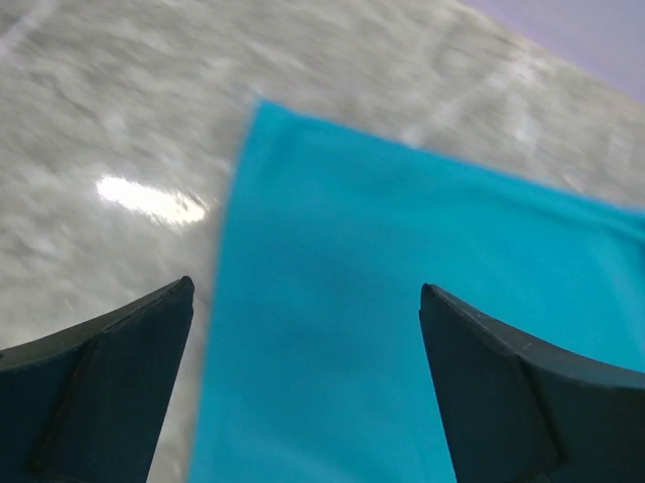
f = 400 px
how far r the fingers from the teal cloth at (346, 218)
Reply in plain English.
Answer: Distance is 6 inches.
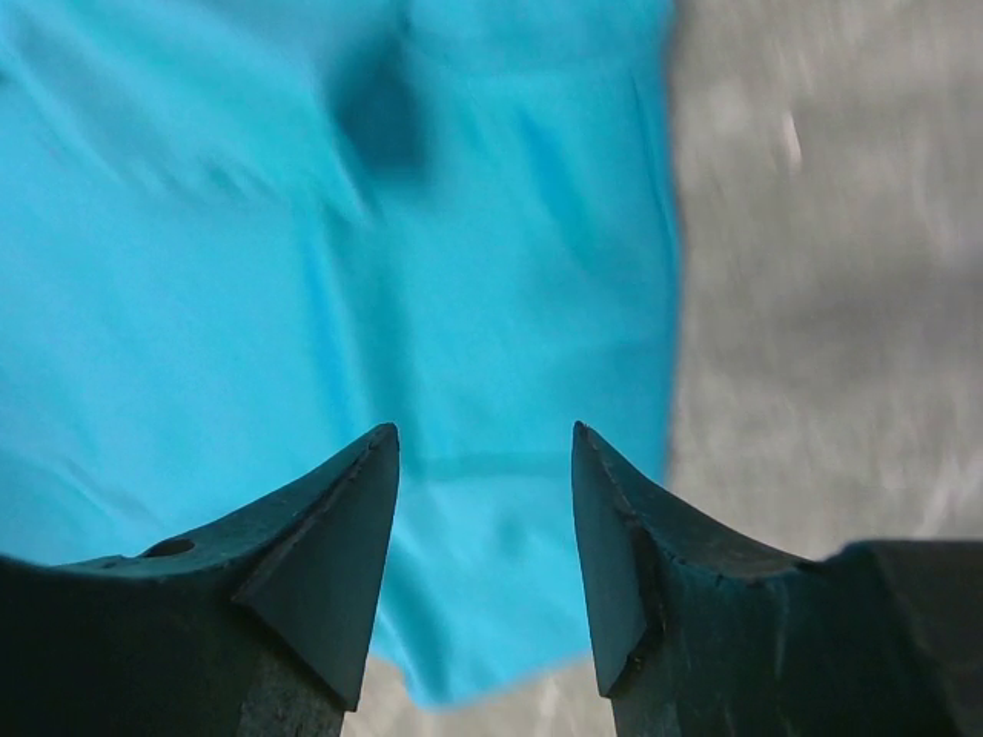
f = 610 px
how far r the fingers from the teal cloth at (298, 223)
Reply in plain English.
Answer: Distance is 5 inches.
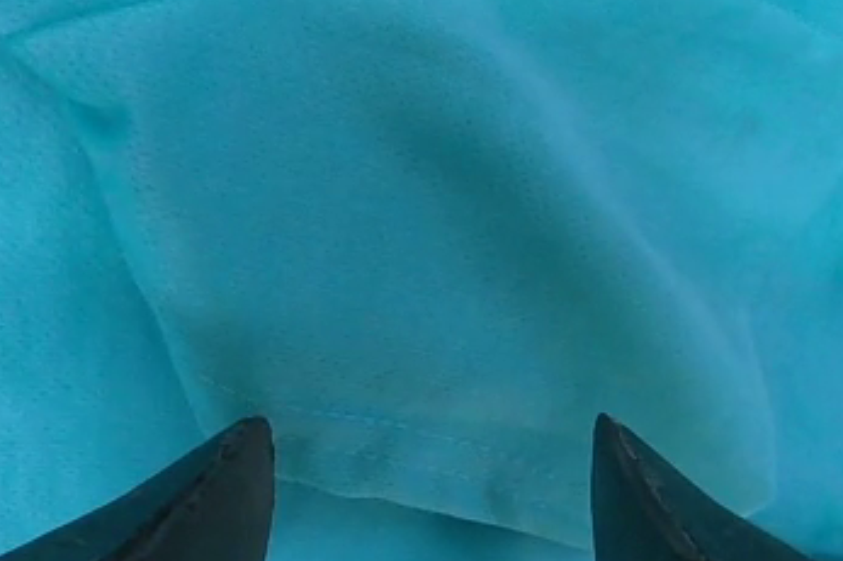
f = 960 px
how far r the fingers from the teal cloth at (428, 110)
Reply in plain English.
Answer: Distance is 2 inches.
